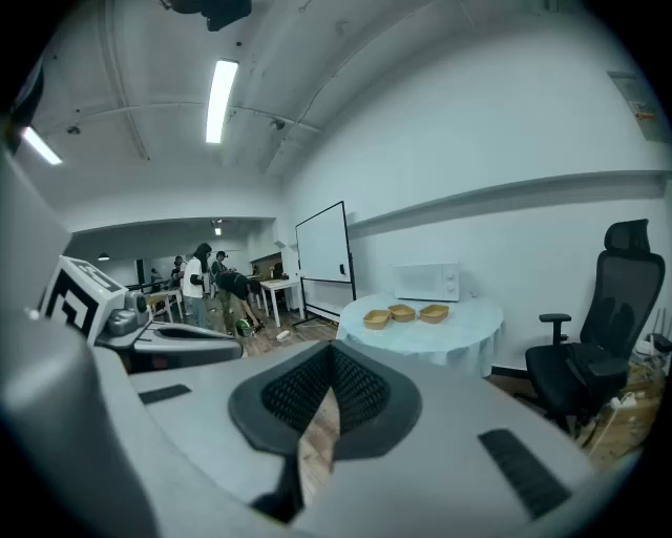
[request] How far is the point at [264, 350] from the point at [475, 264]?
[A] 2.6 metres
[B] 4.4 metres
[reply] A
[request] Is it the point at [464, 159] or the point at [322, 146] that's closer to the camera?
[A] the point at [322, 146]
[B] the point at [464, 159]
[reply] B
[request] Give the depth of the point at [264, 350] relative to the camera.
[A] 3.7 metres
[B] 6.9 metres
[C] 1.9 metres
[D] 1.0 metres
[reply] C
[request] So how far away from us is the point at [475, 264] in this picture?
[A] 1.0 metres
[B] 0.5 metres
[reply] A
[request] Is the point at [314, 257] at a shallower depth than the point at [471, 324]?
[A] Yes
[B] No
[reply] B
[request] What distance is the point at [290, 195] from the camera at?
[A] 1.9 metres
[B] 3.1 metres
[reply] B
